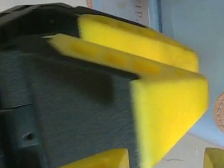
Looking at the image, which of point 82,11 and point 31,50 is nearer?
point 31,50

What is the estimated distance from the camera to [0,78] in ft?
0.353

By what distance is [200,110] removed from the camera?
0.393ft

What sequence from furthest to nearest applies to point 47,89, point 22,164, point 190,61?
point 190,61 → point 22,164 → point 47,89

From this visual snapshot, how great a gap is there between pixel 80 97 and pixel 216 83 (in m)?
0.092

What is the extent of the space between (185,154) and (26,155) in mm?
130

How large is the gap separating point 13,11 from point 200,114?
100mm

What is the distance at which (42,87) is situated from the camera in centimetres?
10.3

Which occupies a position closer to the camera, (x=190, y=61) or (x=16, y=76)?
(x=16, y=76)

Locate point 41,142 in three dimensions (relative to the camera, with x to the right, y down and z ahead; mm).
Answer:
(-23, 19, 111)

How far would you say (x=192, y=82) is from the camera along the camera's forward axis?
11.3 cm

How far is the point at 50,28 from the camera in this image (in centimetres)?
15.5

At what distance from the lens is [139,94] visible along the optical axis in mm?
99

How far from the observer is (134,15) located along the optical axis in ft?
0.671

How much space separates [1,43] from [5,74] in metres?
0.019

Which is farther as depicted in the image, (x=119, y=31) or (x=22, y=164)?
(x=119, y=31)

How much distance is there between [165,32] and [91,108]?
0.099m

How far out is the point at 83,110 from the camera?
4.08 inches

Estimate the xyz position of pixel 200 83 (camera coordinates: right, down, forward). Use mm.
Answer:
(34, 0, 116)

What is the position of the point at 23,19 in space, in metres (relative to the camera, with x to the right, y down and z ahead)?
(-0.038, -0.028, 0.140)

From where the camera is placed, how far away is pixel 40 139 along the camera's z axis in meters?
0.111

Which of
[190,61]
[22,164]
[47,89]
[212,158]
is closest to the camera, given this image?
[212,158]

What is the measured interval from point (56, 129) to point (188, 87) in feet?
0.155
